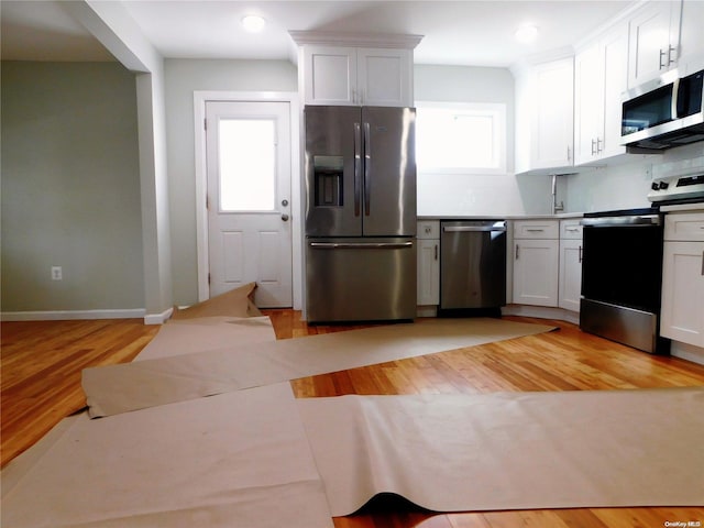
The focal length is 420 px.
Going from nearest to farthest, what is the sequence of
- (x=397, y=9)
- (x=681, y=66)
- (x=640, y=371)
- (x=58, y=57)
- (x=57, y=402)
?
(x=57, y=402) → (x=640, y=371) → (x=681, y=66) → (x=397, y=9) → (x=58, y=57)

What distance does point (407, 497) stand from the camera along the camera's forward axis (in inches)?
42.0

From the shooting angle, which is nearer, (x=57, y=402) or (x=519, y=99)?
(x=57, y=402)

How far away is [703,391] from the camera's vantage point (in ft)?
5.99

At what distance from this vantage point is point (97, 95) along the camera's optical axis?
3.75m

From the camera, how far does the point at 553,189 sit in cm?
404

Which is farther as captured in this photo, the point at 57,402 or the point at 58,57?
the point at 58,57

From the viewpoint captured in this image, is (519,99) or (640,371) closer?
(640,371)

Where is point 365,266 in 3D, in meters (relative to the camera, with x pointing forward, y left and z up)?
(3.36, -0.11, -0.02)

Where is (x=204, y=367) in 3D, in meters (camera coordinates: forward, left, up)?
(2.24, 0.78, -0.55)

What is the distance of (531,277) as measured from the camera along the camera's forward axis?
141 inches

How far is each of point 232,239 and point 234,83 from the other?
145cm

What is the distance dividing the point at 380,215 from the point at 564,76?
2.05 m

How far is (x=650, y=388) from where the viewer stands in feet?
6.14

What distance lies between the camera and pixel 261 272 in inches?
160

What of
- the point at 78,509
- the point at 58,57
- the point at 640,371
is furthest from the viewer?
the point at 58,57

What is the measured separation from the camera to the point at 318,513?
1.01m

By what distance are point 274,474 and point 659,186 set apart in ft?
10.2

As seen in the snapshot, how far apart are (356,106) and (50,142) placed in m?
2.74

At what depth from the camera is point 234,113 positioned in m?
3.97

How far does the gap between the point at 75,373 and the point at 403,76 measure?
122 inches

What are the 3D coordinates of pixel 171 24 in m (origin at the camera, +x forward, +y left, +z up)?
(3.20, 1.37, 1.82)

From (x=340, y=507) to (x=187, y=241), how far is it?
3.37 metres
